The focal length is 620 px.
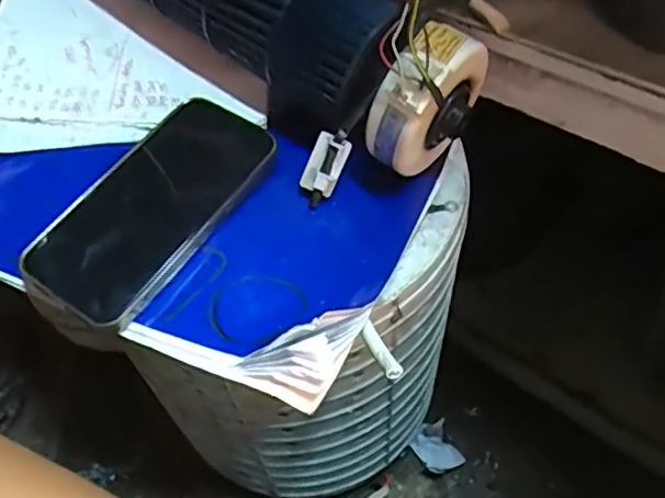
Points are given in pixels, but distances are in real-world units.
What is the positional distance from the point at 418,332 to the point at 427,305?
28mm

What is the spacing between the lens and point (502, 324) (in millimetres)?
677

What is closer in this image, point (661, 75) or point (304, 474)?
point (661, 75)

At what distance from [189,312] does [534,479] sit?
44.5 centimetres

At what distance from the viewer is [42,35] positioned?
1.525 ft

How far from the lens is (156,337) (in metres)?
0.342

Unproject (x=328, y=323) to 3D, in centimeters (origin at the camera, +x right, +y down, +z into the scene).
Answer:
(-0.2, 3.6, 30.0)

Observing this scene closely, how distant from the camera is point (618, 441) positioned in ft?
1.885

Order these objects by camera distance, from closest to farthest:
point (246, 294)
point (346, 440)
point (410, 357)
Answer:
point (246, 294) → point (410, 357) → point (346, 440)

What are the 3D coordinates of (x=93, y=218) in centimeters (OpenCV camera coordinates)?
(-14.5, -1.8, 37.8)

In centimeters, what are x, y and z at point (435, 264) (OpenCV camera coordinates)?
(6.3, 1.0, 38.0)

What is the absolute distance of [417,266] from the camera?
0.373 metres

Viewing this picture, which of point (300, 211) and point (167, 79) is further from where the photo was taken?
point (167, 79)

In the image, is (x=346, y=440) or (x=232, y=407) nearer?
(x=232, y=407)

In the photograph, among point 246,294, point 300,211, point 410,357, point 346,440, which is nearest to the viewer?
point 246,294

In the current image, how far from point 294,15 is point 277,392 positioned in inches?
8.86

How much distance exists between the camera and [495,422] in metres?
0.670

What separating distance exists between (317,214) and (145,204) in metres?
0.107

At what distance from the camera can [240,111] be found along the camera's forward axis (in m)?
0.422

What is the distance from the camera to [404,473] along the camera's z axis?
2.154 ft

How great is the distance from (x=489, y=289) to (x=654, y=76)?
13.33 inches

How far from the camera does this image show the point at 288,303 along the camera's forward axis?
1.147 ft

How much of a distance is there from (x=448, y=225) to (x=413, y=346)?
94 mm
